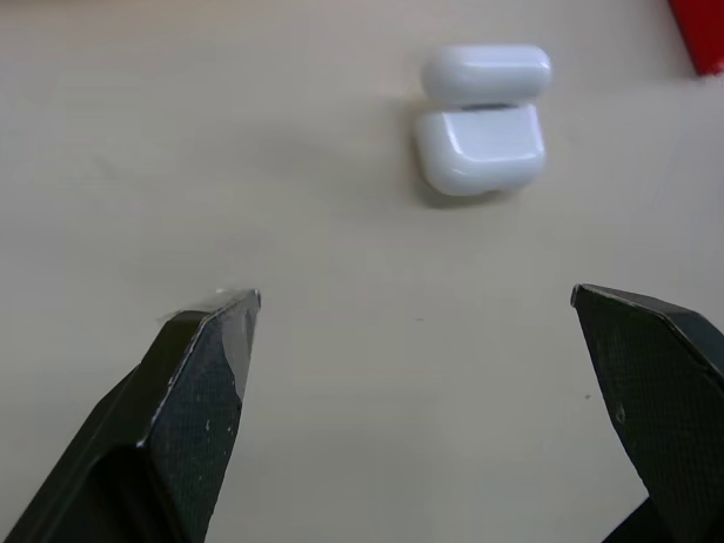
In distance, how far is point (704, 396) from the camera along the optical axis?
0.063 metres

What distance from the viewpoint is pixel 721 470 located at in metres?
0.060

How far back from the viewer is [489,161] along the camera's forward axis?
0.170 m

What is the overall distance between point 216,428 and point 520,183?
14.6cm

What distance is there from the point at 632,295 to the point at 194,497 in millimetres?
85

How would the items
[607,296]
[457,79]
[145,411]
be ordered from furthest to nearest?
[457,79] > [607,296] > [145,411]

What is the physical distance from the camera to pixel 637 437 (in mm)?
78

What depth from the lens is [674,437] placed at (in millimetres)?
69

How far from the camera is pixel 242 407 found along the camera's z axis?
0.090 meters

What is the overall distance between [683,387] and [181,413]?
7.2 centimetres

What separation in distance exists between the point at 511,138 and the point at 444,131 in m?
0.027

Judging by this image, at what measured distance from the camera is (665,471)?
71 millimetres

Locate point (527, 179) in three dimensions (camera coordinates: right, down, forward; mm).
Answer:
(64, -36, 179)

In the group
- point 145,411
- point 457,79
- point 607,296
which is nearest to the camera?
point 145,411

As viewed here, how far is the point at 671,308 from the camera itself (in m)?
0.075

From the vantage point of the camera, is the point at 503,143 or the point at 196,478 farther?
the point at 503,143

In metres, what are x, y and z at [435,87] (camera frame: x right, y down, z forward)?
(0.026, -0.065, 0.164)

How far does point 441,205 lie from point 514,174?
1.16 inches

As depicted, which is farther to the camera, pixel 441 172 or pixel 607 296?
pixel 441 172

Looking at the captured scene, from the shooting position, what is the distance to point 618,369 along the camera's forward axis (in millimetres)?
84

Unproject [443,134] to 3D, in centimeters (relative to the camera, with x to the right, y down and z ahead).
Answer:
(2.9, -4.9, 16.7)

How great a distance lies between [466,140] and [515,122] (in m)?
0.024

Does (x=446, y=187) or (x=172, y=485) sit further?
(x=446, y=187)
